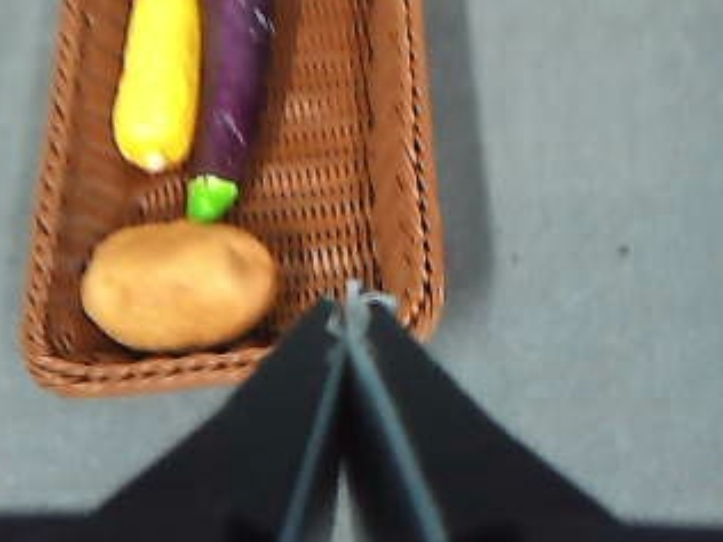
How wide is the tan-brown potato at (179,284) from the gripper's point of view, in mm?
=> I'd say 60 millimeters.
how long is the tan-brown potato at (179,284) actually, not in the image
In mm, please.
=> Around 90 millimeters long.
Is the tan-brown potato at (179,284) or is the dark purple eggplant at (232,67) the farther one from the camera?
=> The dark purple eggplant, I'd say.
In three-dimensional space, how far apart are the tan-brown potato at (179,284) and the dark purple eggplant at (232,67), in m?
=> About 0.128 meters apart.
